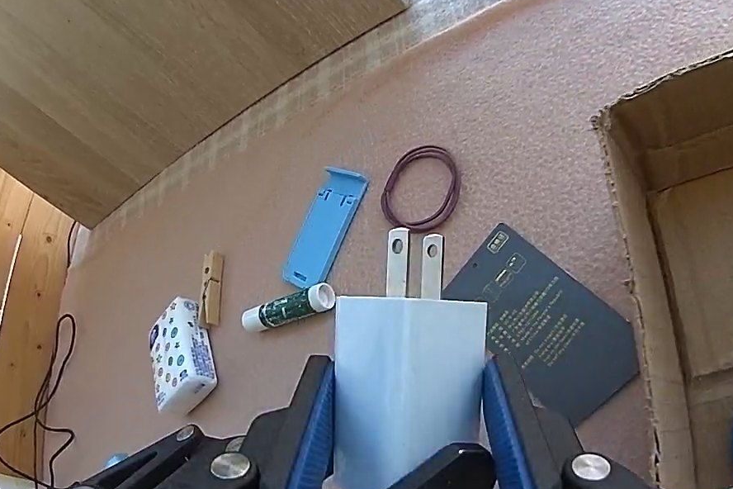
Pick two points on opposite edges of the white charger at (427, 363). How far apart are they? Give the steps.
True span ≈ 3.4 cm
Edges: (335, 364), (485, 363)
Span in the image = √((485 - 335)² + (364 - 363)²) = 150 px
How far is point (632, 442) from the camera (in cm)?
17.6
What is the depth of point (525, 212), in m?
0.242
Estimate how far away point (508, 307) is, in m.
0.228
